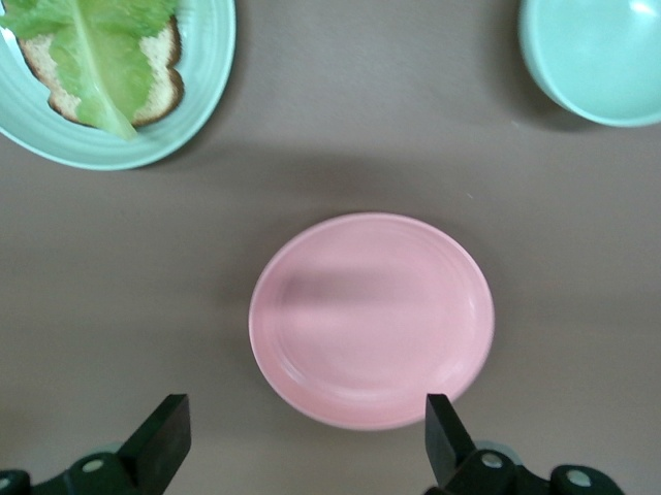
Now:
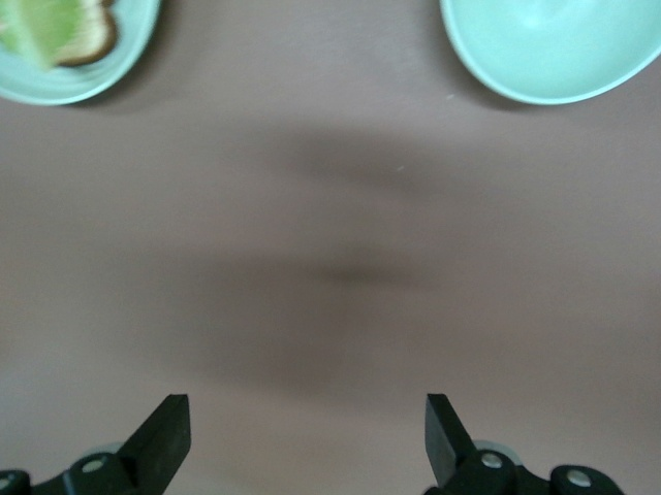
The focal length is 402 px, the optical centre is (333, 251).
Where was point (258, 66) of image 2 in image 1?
[326, 111]
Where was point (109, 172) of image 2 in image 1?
[171, 230]
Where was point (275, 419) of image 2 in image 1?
[352, 461]
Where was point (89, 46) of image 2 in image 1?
[157, 108]
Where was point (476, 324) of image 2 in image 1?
[550, 338]
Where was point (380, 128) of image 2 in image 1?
[449, 160]
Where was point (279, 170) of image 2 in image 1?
[350, 210]
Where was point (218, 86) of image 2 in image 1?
[285, 133]
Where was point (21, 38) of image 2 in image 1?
[102, 108]
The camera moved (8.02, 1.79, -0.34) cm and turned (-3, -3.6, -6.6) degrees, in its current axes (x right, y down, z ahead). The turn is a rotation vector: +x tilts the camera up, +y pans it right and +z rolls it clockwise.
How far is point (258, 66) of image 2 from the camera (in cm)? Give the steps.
In image 1: (326, 111)
Lens distortion: small
Corrected for the turn = (326, 111) rotated by (3, 3.6, 6.6) degrees = (369, 88)
Disparity in x = 369 - 258 = 111 px
Pixels from centre = 369 - 333 = 36 px
Depth = (focal length * move right - pixels from centre * move ahead) / disparity = (402 * 8.02 - 36 * (-0.34)) / 111 = (3224.04 - (-12.24)) / 111 = 3236.28 / 111 = 29.2 cm
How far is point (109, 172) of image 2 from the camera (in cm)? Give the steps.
In image 1: (171, 230)
Lens distortion: small
Corrected for the turn = (171, 230) rotated by (3, 3.6, 6.6) degrees = (203, 193)
Disparity in x = 203 - 109 = 94 px
Pixels from centre = 203 - 333 = -130 px
Depth = (focal length * move right - pixels from centre * move ahead) / disparity = (402 * 8.02 - (-130) * (-0.34)) / 94 = (3224.04 - 44.2) / 94 = 3179.84 / 94 = 33.8 cm
